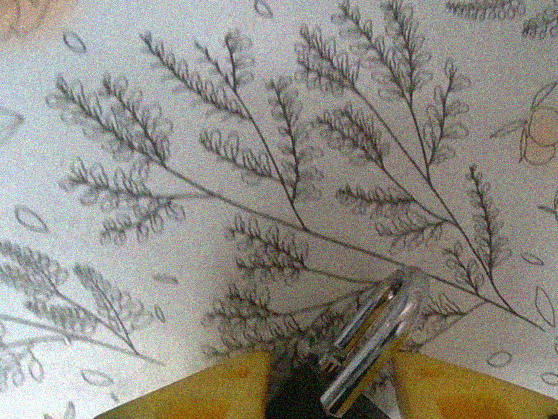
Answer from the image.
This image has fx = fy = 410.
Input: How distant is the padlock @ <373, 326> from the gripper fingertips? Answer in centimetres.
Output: 1.5
